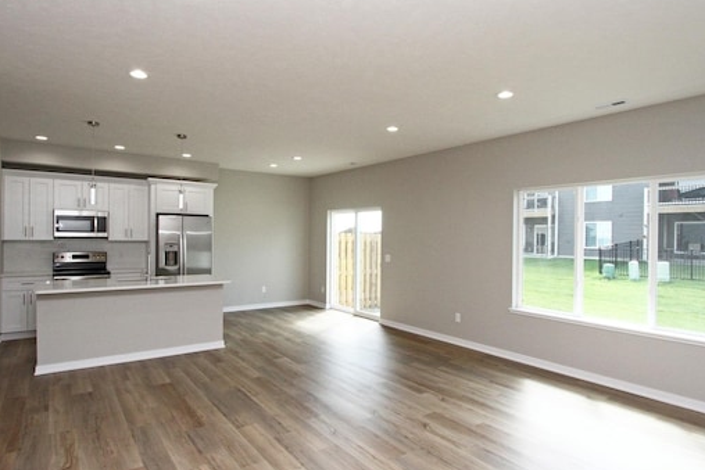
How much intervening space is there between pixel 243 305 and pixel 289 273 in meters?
1.21

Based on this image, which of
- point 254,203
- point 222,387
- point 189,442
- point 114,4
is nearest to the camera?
point 114,4

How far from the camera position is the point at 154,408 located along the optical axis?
3.54 m

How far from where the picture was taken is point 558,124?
4.71 m

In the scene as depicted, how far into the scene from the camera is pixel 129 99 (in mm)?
4020

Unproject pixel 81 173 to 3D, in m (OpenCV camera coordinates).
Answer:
(-4.23, -0.94, 6.43)

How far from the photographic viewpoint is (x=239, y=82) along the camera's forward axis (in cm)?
357

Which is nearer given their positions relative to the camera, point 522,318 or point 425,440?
point 425,440

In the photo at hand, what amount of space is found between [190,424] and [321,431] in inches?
42.1

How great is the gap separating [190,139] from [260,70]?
9.02 ft

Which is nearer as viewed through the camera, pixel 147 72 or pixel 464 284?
pixel 147 72

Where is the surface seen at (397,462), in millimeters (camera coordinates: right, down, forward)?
(304, 1538, 2695)

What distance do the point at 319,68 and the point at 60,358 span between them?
13.7ft

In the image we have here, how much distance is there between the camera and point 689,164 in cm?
378

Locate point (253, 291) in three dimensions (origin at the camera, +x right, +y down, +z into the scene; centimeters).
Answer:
(-204, 118, 835)

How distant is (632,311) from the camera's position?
13.9 ft

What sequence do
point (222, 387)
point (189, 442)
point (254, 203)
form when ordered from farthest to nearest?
point (254, 203) → point (222, 387) → point (189, 442)

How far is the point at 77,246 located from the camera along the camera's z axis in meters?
6.42

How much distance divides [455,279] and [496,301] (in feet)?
2.32

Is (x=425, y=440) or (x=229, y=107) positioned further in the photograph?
(x=229, y=107)

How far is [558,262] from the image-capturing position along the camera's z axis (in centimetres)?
488

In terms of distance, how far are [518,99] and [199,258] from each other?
220 inches

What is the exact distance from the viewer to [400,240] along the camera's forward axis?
22.5 feet
